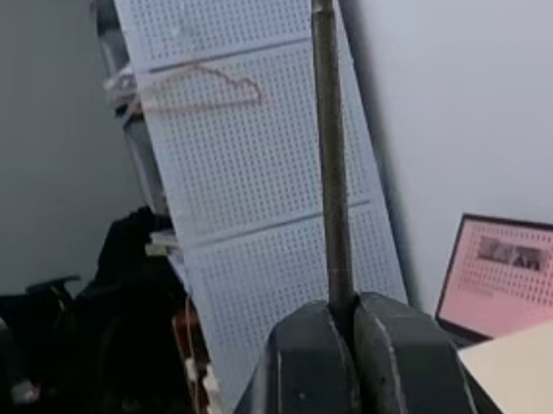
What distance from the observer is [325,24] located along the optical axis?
4.01 inches

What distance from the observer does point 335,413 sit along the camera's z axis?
2.71 inches

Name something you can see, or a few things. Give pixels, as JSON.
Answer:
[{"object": "white pegboard rack", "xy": [229, 78]}]

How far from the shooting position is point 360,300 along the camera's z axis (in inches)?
3.74

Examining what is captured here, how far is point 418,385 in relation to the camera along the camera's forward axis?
0.07m

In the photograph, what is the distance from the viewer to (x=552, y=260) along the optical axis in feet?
3.71

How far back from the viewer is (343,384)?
0.07 meters
